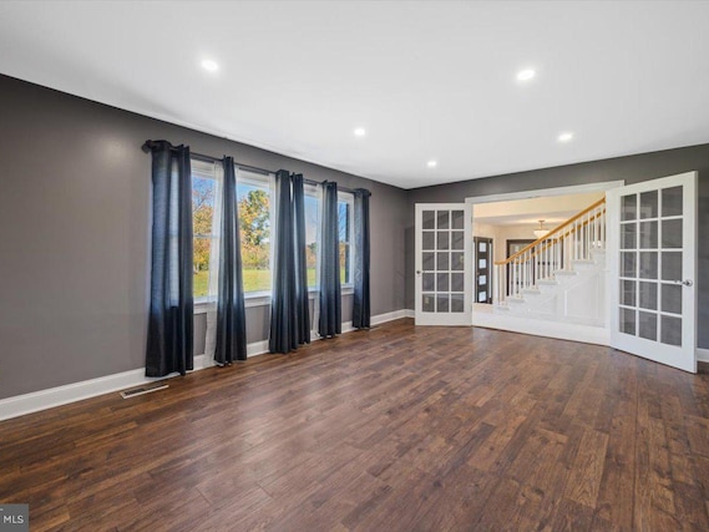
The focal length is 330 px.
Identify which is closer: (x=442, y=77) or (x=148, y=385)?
(x=442, y=77)

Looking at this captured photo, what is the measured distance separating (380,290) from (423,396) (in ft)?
10.4

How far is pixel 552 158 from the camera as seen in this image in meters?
4.53

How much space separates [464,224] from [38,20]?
5467mm

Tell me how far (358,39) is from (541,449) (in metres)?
2.80

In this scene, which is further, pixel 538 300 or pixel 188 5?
pixel 538 300

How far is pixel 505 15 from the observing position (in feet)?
6.07

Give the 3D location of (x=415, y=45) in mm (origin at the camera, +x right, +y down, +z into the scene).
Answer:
(383, -1403, 2102)

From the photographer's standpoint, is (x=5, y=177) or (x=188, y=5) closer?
(x=188, y=5)

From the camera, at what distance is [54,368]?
8.30ft

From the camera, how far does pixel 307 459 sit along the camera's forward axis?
76.5 inches

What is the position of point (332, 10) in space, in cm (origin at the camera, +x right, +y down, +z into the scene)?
(-13, -140, 179)

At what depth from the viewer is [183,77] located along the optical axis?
2409mm

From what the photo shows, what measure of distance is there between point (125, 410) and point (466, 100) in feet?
12.4

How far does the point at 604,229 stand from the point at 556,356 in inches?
114

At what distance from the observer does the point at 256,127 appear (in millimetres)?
3341

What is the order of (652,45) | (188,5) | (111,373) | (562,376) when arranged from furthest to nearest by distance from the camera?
1. (562,376)
2. (111,373)
3. (652,45)
4. (188,5)

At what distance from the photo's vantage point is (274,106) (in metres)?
2.88

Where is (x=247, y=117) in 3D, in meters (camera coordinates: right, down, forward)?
(-1.04, -1.42, 3.11)

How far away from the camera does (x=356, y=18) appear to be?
1.85m

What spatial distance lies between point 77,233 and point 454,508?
3304 millimetres

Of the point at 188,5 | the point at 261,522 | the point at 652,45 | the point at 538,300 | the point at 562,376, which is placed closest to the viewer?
the point at 261,522

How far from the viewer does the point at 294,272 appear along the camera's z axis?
13.7 feet
